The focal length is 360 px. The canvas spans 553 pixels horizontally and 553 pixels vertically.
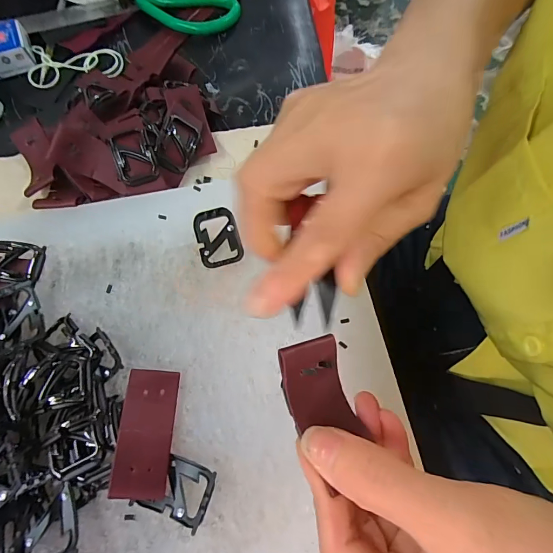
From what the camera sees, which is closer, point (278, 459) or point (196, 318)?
point (278, 459)

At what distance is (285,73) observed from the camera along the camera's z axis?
1.132 feet

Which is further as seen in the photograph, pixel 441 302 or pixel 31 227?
pixel 441 302

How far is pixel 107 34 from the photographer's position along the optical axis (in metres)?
0.366

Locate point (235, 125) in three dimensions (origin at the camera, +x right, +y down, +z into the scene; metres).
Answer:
(-0.037, -0.136, 0.325)

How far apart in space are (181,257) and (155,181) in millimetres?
63

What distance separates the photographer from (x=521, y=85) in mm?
241

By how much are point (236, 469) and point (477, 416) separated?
0.772 ft

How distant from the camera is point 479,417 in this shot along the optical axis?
32.0cm

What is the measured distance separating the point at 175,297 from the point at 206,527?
4.97 inches

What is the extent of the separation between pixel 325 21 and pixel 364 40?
352 mm

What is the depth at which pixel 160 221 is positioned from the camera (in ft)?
0.802

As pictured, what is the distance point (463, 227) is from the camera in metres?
0.265

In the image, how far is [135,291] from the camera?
228mm

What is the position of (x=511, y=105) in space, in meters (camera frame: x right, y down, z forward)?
(0.162, -0.118, 0.249)

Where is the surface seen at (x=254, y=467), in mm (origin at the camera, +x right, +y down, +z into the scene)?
(-12, 104, 197)

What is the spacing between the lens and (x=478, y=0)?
7.22 inches

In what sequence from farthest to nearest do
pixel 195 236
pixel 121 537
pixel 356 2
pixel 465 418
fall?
pixel 356 2 > pixel 465 418 > pixel 195 236 > pixel 121 537

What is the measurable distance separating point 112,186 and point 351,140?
0.637 ft

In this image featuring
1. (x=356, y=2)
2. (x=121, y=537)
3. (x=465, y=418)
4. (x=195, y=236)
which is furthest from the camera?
(x=356, y=2)

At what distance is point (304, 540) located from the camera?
0.607 feet

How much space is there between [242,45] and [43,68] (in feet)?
0.624
